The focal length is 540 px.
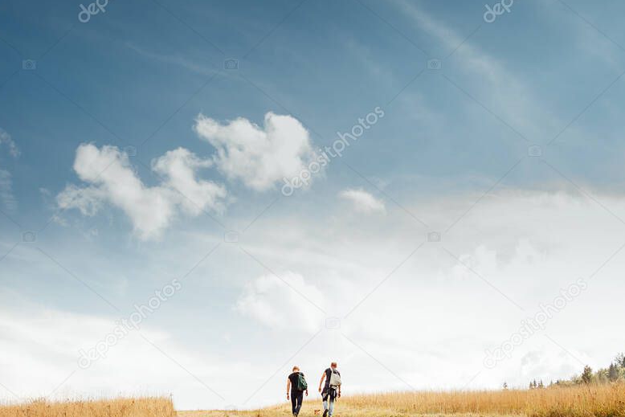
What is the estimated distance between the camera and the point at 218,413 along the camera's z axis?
29.6 meters

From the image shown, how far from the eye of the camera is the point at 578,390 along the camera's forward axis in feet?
78.8

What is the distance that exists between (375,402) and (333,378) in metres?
7.30

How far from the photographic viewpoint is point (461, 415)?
22.7 meters

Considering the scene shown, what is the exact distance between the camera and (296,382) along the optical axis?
26542mm

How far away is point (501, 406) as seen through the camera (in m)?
25.7

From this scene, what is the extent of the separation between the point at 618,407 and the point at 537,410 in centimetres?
341

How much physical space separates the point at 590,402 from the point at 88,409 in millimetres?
20079

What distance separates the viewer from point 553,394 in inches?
964

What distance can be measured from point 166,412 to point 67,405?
14.2 feet

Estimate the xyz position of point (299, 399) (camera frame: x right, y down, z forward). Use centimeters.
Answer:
(-68, 938, 2652)

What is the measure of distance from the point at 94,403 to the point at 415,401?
16.4 meters

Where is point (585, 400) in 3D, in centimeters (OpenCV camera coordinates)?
(1094, 776, 2237)

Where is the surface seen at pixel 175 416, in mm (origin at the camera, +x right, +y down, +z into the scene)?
(-6310, 9584, 24665)

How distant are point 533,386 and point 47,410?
22.6 m

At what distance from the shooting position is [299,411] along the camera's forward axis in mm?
28301

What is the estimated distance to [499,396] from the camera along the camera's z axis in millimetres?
26856

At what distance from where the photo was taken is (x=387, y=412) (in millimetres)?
25315
